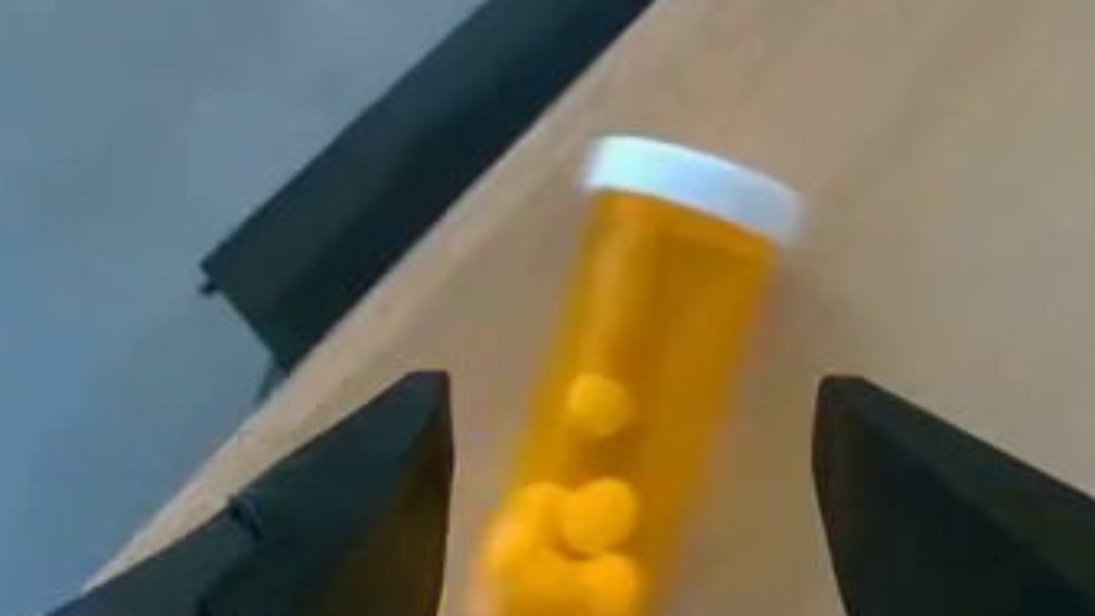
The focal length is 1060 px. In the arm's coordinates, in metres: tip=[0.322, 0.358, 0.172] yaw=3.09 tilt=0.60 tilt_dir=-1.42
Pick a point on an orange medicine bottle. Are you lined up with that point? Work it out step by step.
Orange medicine bottle: at (617, 461)
Spot straight below the gripper: (665, 440)
Gap right in the picture ≈ -0.006 m
Gap up in the picture ≈ -0.002 m
Picture right, in the arm's axes = (cos(yaw), sin(yaw)) = (cos(3.09), sin(3.09)) = (-0.999, 0.052)
Picture up, in the arm's axes = (-sin(yaw), cos(yaw)) = (-0.052, -0.999)
Move = gap right × picture right + gap up × picture up = -0.006 × (-0.999, 0.052) + (-0.002) × (-0.052, -0.999) = (0.006, 0.002) m
New position = tip + move = (0.322, 0.358) + (0.006, 0.002) = (0.328, 0.360) m
Length of the move = √(0.006² + 0.002²) = 0.006 m
Lined up (within 0.02 m)? 0.006 < 0.02, so yes
